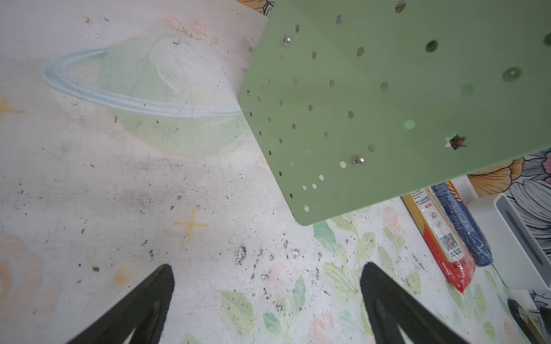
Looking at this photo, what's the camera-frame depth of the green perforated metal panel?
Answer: 6.1 inches.
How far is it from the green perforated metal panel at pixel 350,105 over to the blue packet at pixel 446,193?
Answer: 15.0 inches.
